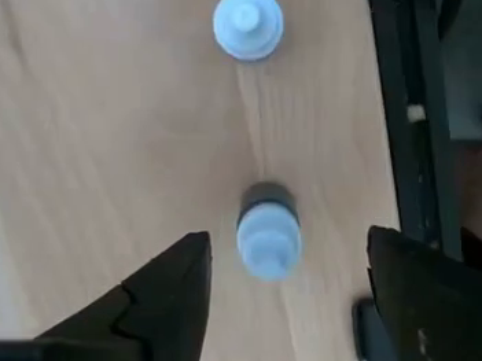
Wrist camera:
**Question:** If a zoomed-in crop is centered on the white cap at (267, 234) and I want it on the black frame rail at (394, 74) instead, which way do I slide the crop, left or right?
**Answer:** right

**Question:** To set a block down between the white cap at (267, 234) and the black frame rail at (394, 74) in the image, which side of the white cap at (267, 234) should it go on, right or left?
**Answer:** right

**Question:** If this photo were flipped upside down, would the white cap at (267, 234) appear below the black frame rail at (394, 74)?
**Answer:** no

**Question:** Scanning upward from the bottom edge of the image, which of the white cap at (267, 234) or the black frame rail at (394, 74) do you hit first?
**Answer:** the white cap

